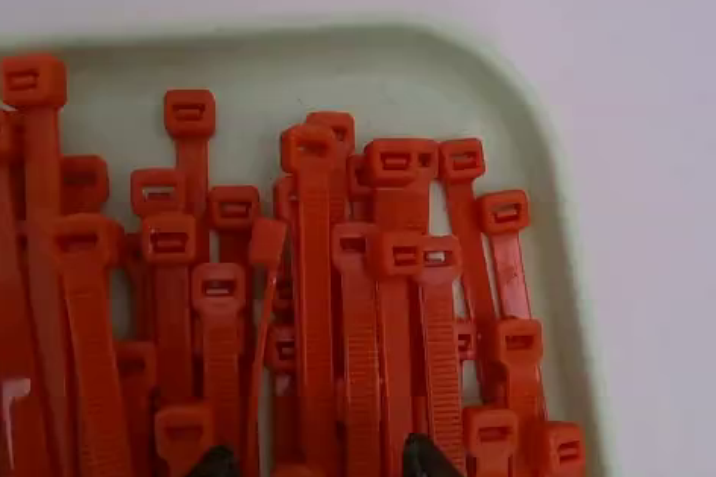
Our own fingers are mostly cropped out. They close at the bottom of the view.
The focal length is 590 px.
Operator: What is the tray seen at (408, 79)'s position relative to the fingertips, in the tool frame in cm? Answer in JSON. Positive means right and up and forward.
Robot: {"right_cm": 1.8, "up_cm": 5.2, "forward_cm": 5.4}
